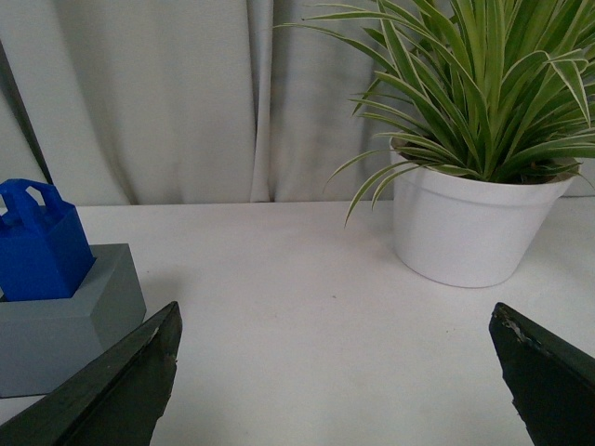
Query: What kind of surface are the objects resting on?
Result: They are resting on a plain white tabletop.
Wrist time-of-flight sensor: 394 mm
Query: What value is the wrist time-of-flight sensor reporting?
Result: The wrist time-of-flight sensor is reporting 394 mm.
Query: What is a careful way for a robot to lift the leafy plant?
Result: Hold the pot, not the leaves.
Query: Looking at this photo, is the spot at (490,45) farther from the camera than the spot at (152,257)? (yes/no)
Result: No
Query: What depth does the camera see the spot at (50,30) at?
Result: Relative to the camera, the spot at (50,30) sits at a depth of 41.8 cm.
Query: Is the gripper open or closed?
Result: The gripper is open.
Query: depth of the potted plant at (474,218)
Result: From the viewpoint of this photo, the potted plant at (474,218) is 34.7 cm away.
